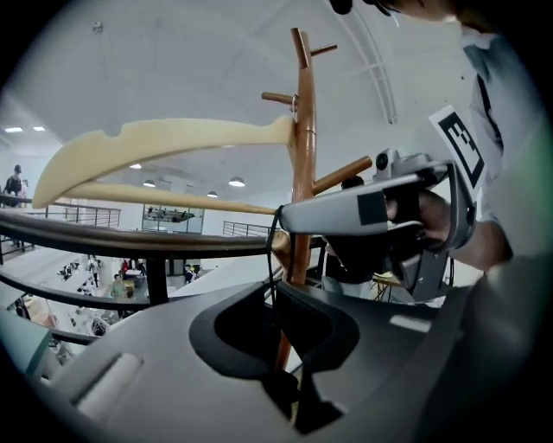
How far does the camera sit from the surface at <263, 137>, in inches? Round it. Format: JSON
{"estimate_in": 5}

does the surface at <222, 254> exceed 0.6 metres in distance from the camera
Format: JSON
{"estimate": false}

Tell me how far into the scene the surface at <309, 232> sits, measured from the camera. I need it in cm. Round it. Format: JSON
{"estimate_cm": 9}

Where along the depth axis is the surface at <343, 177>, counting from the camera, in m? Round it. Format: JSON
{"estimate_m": 0.16}

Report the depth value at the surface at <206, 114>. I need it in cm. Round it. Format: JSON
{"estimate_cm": 239}

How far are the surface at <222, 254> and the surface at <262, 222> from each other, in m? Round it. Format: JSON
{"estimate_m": 4.90}

